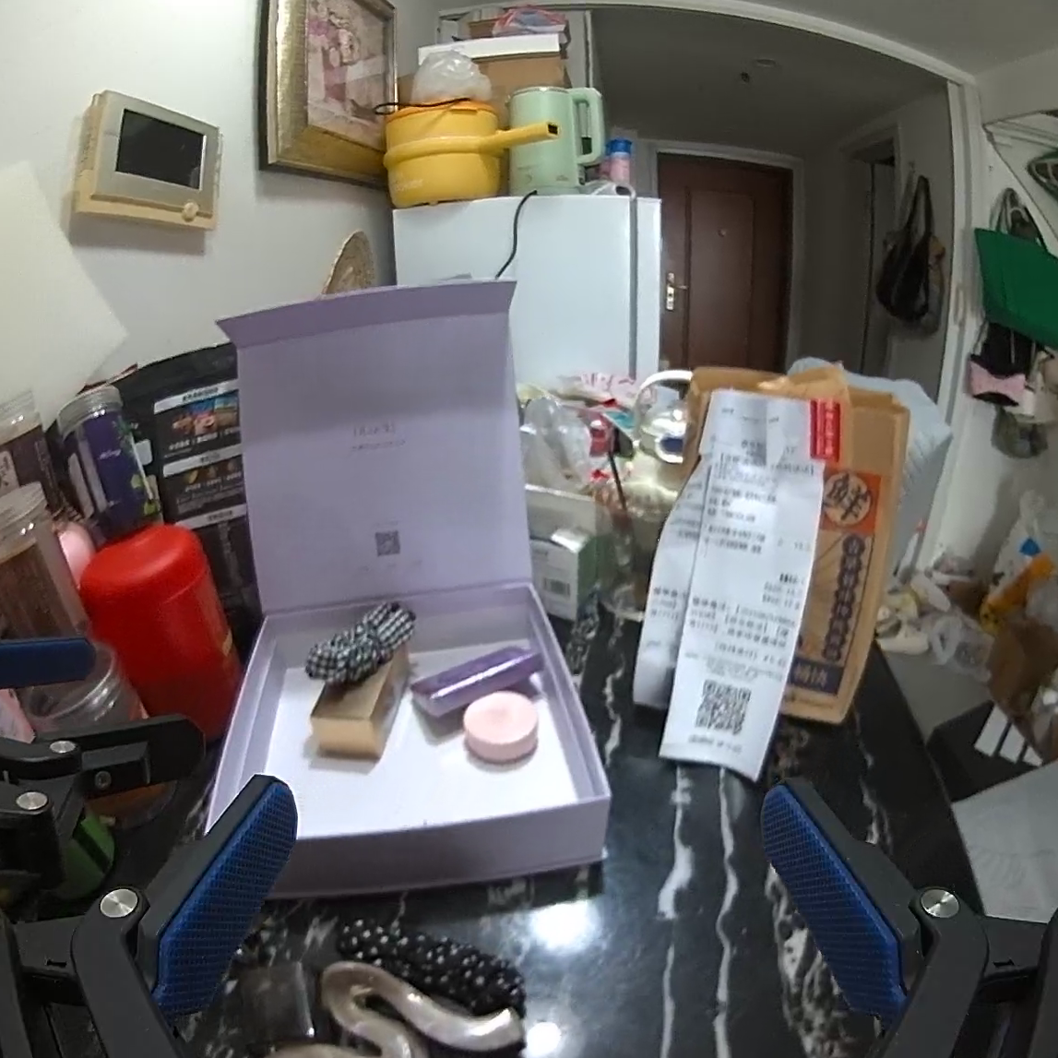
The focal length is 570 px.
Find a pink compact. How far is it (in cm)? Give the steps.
Pixel: (503, 718)
Opposite edges: (464, 727), (538, 727)
Size in pixels = 538 − 464 = 74 px
Physical size ≈ 4.9 cm
Depth = focal length × physical size ÷ size in pixels = 570 × 4.9 ÷ 74 = 37.7 cm
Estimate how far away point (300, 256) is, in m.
0.741
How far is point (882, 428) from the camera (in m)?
0.272
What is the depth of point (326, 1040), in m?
0.187
